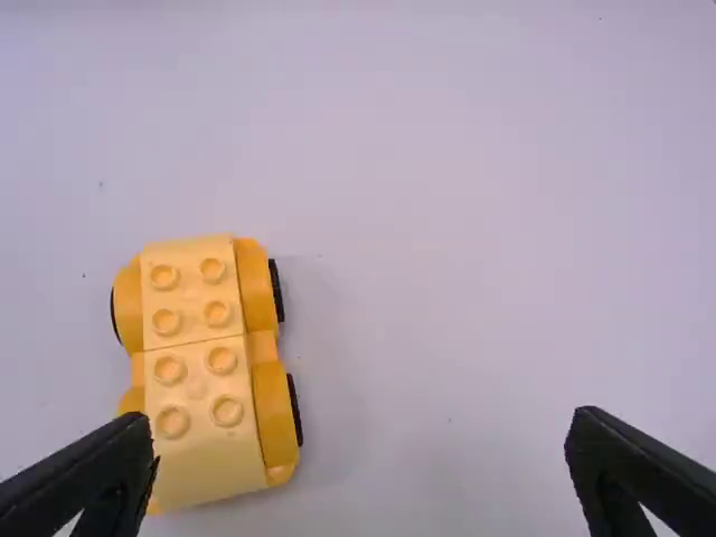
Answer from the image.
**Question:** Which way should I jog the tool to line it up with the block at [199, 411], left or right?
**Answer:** Left

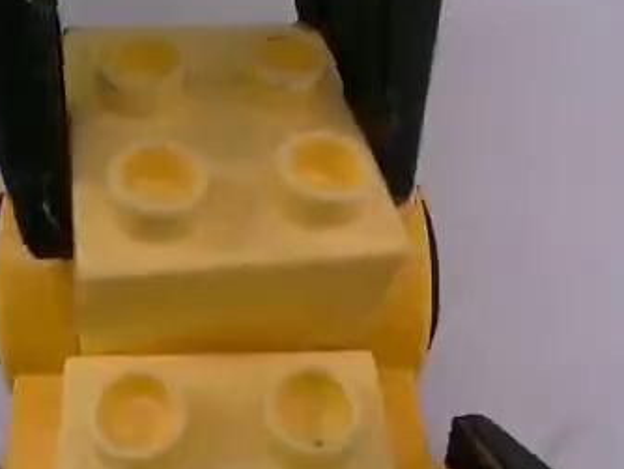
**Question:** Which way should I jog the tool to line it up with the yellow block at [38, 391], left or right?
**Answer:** Left

